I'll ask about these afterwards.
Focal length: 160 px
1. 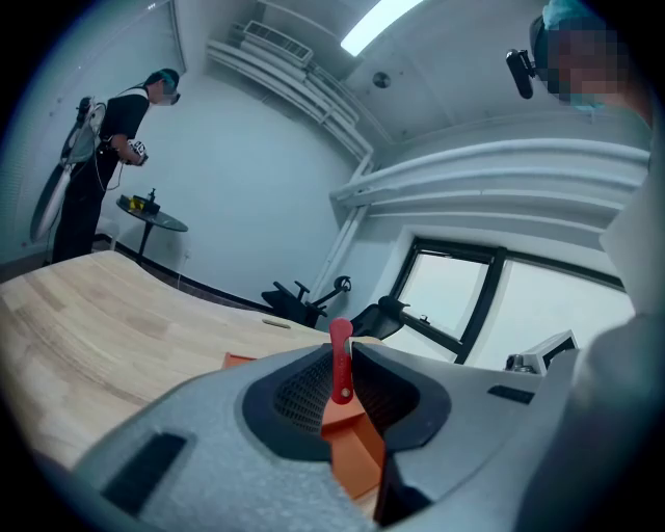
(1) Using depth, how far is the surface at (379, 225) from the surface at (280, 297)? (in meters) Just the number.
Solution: 1.42
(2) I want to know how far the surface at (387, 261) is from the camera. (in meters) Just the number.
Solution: 1.59
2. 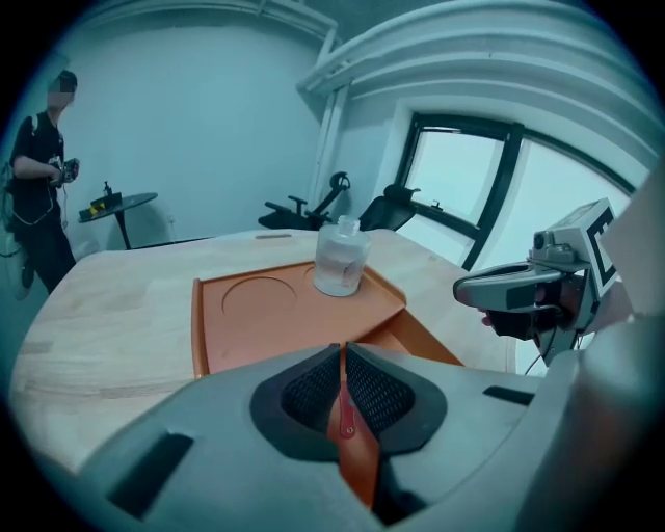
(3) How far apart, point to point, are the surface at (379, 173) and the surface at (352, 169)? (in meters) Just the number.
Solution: 0.36
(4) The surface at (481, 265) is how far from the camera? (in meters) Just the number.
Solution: 0.96
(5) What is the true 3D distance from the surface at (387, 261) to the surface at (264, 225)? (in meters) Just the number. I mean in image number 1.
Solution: 1.54
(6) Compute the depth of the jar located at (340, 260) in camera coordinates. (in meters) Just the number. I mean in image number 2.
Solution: 0.17
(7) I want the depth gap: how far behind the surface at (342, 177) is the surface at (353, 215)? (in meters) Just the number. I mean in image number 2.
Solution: 0.27
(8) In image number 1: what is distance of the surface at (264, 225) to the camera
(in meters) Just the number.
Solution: 1.86
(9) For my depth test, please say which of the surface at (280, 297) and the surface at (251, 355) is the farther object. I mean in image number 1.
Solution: surface at (280, 297)
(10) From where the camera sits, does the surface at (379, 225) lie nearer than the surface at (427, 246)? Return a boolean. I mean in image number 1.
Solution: False
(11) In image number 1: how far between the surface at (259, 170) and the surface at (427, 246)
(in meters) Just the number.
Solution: 2.19
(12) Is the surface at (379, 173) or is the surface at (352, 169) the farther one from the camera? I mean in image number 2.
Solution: surface at (352, 169)
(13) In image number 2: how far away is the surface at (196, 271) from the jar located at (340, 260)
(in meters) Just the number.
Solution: 0.31
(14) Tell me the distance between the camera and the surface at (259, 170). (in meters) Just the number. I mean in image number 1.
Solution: 1.67
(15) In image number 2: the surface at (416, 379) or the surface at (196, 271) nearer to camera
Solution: surface at (416, 379)
